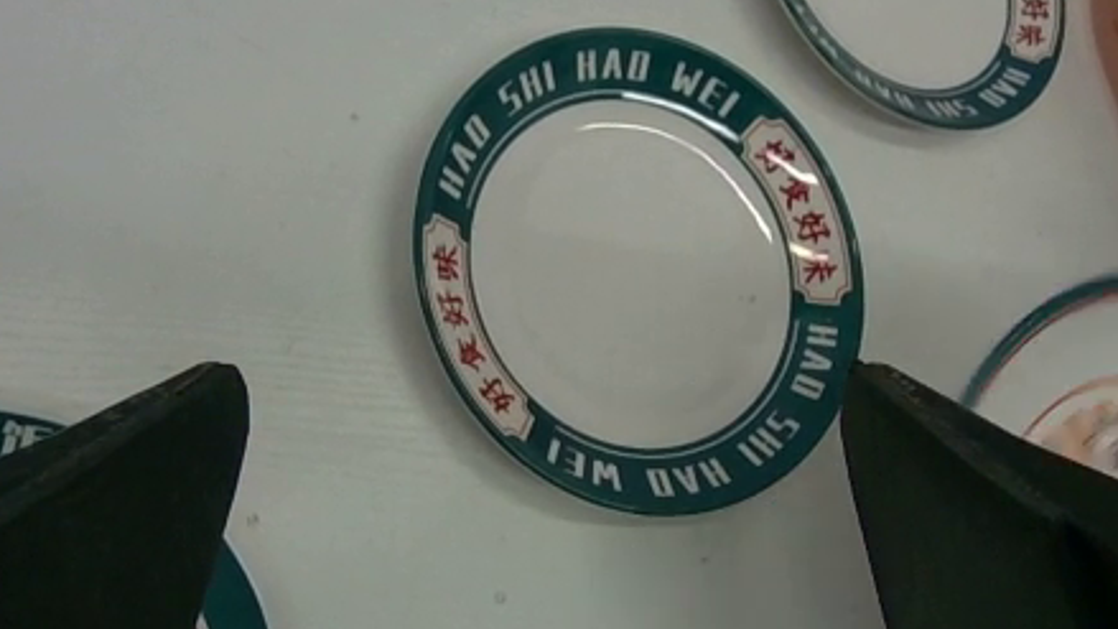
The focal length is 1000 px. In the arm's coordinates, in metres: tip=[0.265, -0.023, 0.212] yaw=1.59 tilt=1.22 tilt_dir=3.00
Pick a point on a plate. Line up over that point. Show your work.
Plate: pixel (637, 268)
Going straight down, the gripper lands at: (314, 496)
Gap right in the image ≈ 0.122 m
Gap up in the image ≈ 0.095 m
Image right, in the arm's axes = (cos(yaw), sin(yaw)) = (cos(1.59), sin(1.59)) = (-0.019, 1.000)
Image up, in the arm's axes = (-sin(yaw), cos(yaw)) = (-1.000, -0.019)
Move = gap right × image right + gap up × image up = 0.122 × (-0.019, 1.000) + 0.095 × (-1.000, -0.019) = (-0.097, 0.120) m
Target = tip + move = (0.265, -0.023) + (-0.097, 0.120) = (0.168, 0.097) m
Distance to move = √((-0.097)² + 0.120²) = 0.154 m
Lined up before the move (within 0.02 m)? 0.154 ≥ 0.02, so no
